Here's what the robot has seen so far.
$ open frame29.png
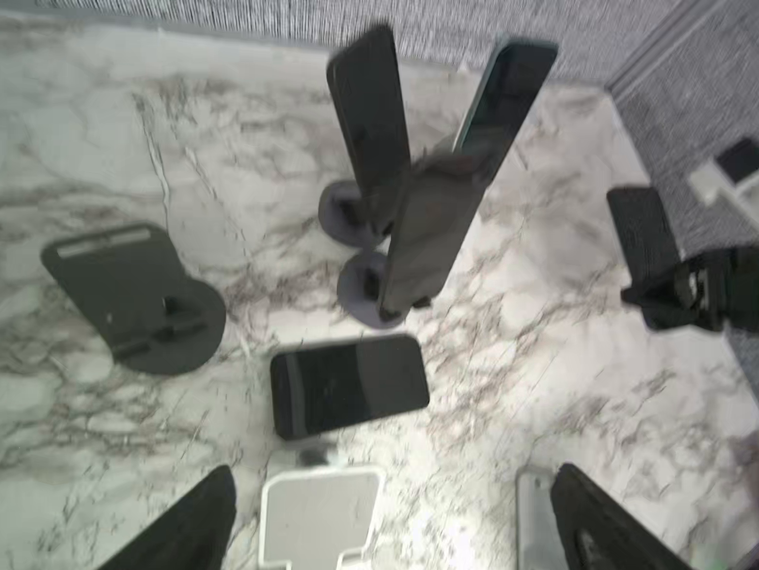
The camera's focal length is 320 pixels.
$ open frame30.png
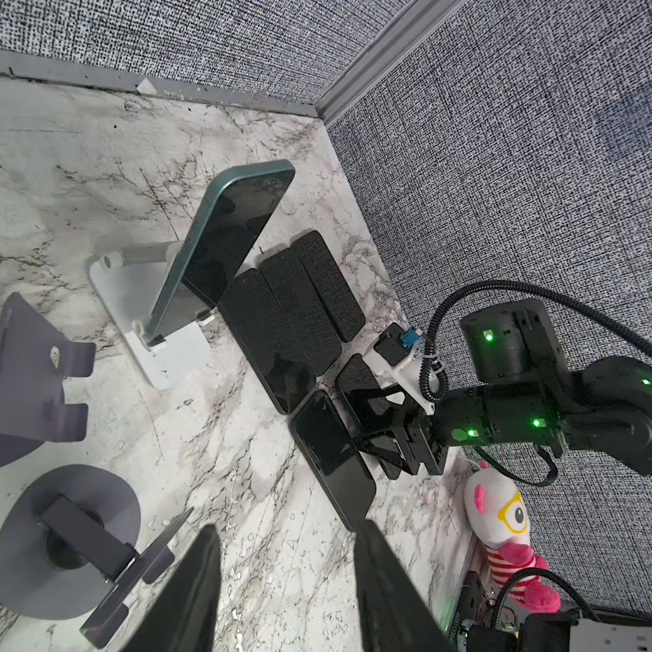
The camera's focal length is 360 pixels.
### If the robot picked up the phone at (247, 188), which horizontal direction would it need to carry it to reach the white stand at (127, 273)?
left

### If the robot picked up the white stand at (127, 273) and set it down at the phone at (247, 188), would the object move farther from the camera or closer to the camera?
closer

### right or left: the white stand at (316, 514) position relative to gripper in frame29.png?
left

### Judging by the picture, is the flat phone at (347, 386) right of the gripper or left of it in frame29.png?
left

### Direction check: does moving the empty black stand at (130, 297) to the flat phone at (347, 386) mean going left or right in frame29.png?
right

